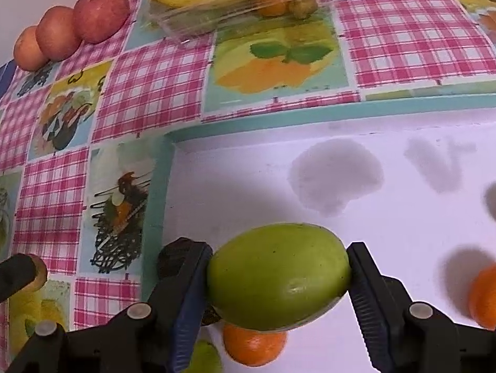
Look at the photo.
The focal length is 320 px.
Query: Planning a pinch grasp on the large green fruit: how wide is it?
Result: 4.9 cm
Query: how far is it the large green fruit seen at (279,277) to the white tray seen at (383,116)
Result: 13.5 cm
